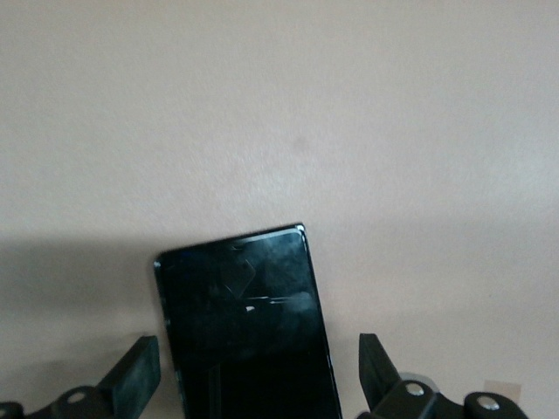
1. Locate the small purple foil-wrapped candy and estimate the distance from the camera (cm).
The camera can't see the small purple foil-wrapped candy from here.
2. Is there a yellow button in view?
no
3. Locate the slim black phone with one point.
x=249, y=323
